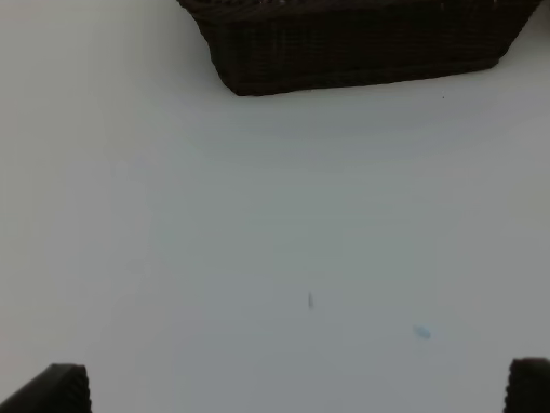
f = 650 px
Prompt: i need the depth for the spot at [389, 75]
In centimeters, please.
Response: 54.9 centimeters

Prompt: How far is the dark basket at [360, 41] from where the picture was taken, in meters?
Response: 0.509 meters

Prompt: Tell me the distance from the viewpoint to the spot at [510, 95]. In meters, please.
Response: 0.553 meters

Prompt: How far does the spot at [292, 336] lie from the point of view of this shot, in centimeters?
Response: 41.6 centimeters

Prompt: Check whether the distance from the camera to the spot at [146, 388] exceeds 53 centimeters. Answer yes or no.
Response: no

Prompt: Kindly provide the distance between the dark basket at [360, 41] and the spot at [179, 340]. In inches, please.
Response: 10.4 inches

